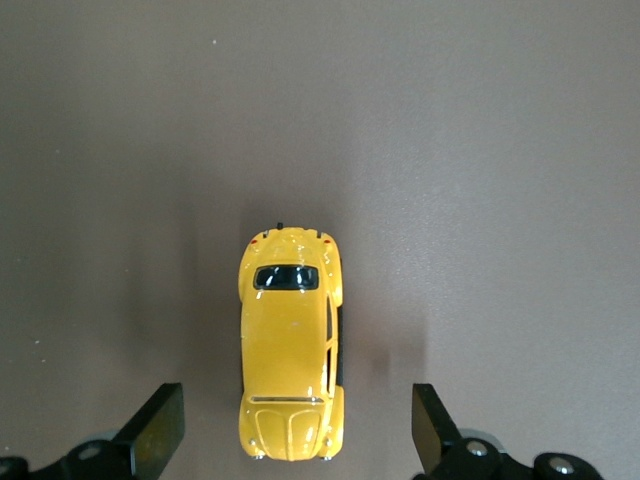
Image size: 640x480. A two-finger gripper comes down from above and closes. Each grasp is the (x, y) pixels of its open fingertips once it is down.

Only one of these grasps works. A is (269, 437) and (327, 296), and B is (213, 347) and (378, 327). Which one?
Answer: B

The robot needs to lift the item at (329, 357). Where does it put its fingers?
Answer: [[228, 337], [360, 337]]

